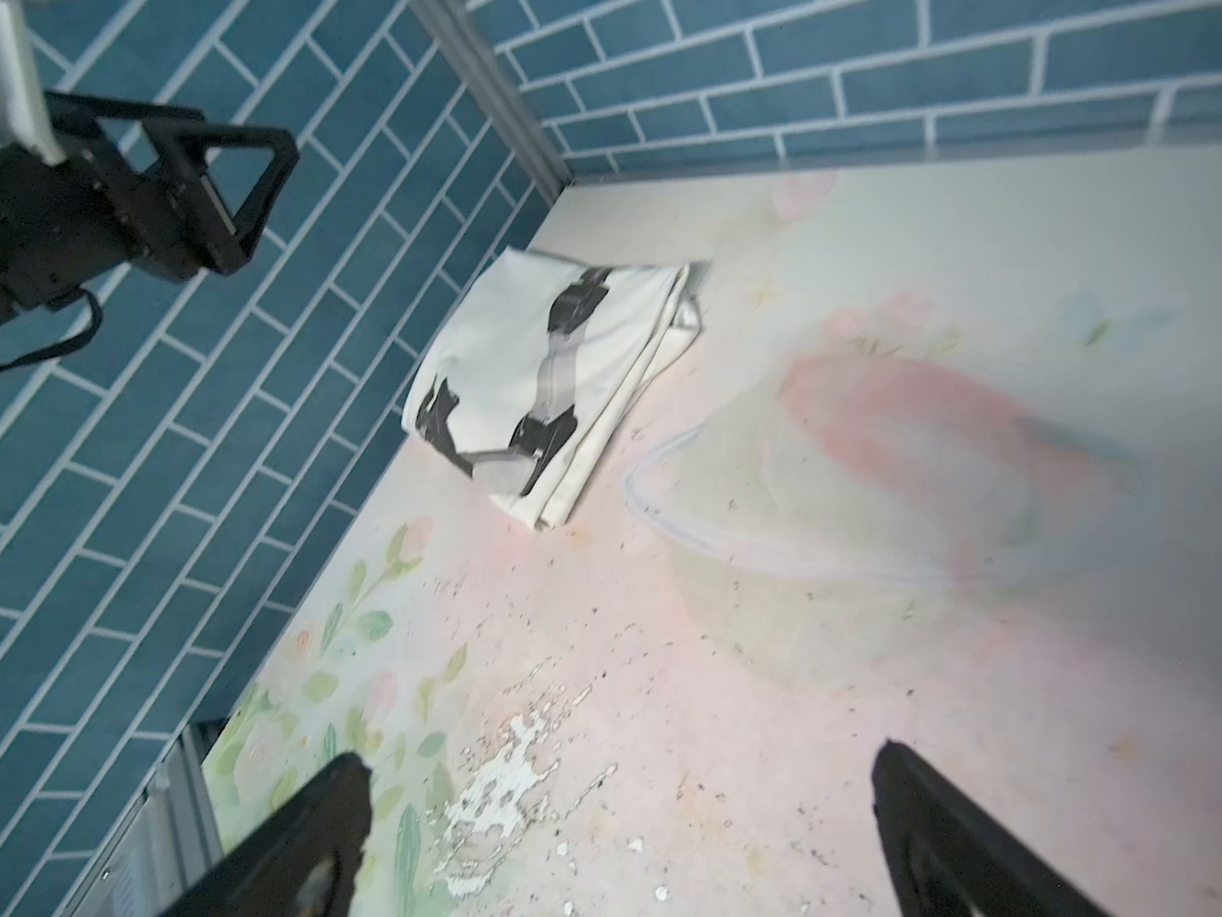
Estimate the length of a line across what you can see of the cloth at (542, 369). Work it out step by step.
Physical size ~ 21.6 cm
Edge pixels: (468, 474), (614, 268)
Size in pixels = sqrt((614 - 468)**2 + (474 - 268)**2) = 252 px
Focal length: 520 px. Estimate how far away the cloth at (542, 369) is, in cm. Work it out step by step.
Distance from the camera = focal length * physical size / size in pixels = 520 * 21.6 / 252 = 44.6 cm
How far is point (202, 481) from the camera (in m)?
0.50
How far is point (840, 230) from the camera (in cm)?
37.8
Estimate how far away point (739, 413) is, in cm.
35.7
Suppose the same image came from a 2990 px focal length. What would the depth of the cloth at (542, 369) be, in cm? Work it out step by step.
Distance from the camera = focal length * physical size / size in pixels = 2990 * 21.6 / 252 = 256.3 cm
